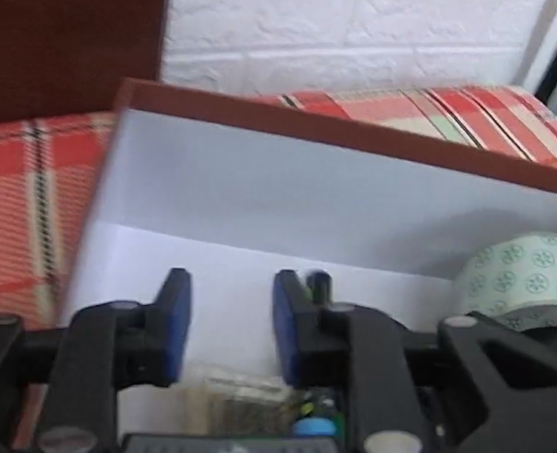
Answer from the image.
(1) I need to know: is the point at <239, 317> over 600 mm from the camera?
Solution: No.
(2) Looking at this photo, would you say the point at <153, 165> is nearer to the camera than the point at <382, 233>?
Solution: Yes.
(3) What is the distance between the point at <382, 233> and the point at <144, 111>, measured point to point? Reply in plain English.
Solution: The vector from the point at <382, 233> to the point at <144, 111> has a length of 145 mm.
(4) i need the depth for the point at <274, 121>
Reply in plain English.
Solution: The distance from the camera to the point at <274, 121> is 242 mm.
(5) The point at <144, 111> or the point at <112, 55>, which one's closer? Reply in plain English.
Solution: Comparing how far the point at <112, 55> and the point at <144, 111> are from the camera, the nearer is the point at <144, 111>.
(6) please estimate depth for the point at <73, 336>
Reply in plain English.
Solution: In camera coordinates, the point at <73, 336> has a depth of 88 mm.
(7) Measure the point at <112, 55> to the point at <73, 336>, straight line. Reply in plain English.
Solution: Taking depth into account, the point at <112, 55> and the point at <73, 336> are 299 mm apart.
